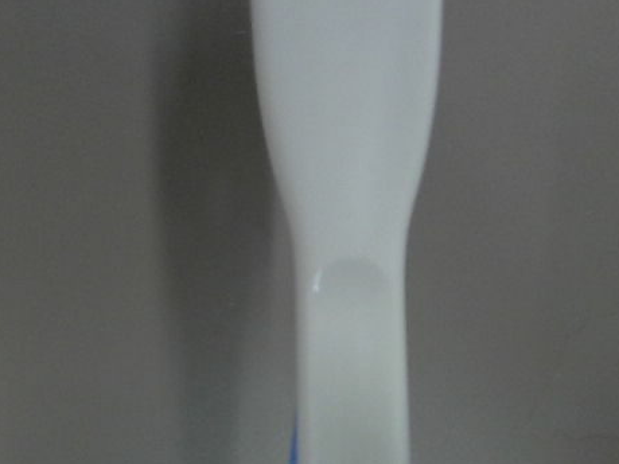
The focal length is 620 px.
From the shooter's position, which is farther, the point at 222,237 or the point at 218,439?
the point at 218,439

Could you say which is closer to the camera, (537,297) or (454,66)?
(454,66)

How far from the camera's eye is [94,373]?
303mm

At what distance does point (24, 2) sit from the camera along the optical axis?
264 mm

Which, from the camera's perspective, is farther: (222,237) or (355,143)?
(222,237)

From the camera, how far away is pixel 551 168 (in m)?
0.301

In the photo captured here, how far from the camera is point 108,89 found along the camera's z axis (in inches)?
10.82

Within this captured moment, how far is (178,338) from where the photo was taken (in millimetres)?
302

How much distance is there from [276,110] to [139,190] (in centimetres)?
17.1

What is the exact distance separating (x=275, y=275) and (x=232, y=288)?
0.022m

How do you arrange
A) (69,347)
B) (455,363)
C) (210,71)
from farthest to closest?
1. (455,363)
2. (69,347)
3. (210,71)

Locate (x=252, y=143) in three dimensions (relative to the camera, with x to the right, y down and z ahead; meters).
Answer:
(-0.026, -0.041, 0.285)

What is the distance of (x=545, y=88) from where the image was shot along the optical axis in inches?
11.49

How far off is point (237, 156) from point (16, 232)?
0.354 feet

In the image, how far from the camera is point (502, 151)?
29.7 centimetres

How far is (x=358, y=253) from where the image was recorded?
0.130 metres

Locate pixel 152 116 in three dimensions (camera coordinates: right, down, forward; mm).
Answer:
(-70, -52, 279)

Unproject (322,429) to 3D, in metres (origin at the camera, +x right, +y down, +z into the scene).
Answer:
(0.002, 0.039, 0.121)

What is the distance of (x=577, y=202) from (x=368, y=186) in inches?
8.42

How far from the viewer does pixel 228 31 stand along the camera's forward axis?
274 millimetres

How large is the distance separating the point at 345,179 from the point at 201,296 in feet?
0.609

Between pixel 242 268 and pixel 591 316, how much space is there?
0.179 m

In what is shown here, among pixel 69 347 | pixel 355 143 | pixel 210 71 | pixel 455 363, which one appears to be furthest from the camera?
pixel 455 363
